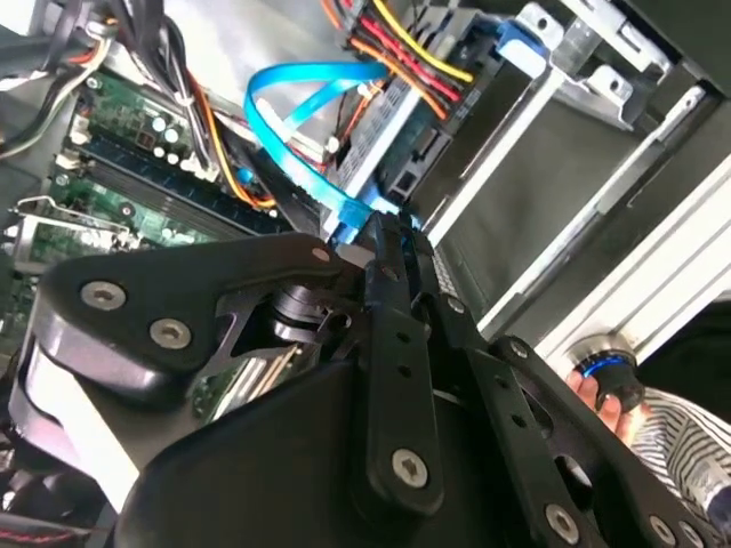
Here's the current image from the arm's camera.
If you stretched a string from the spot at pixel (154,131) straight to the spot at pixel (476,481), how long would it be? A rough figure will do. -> 29 centimeters
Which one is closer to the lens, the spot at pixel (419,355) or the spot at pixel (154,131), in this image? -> the spot at pixel (419,355)
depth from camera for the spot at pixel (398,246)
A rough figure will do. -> 14 centimeters
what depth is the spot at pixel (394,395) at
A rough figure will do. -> 8 centimeters
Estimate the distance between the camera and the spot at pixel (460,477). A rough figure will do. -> 7 centimeters
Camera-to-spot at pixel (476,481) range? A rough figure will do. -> 8 centimeters
